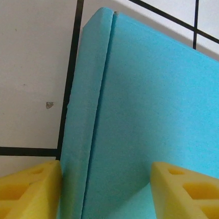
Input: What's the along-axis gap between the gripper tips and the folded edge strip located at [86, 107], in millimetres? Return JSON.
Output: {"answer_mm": 7}
